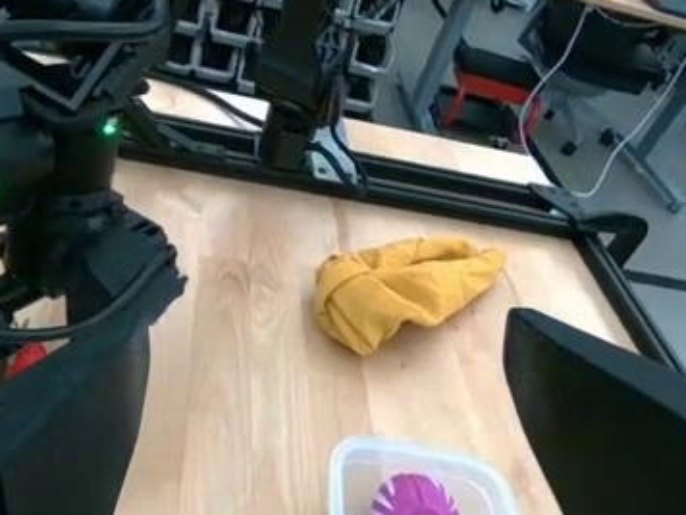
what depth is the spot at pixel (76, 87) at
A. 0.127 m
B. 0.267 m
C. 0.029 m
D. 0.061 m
B
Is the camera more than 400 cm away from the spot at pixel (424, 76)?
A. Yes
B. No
B
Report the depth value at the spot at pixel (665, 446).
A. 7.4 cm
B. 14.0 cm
A
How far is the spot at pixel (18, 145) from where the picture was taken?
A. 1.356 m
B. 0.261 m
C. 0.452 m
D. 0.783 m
B
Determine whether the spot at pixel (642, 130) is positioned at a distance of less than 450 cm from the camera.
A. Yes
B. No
A
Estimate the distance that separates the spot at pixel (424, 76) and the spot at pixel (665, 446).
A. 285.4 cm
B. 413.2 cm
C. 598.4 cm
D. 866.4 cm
A
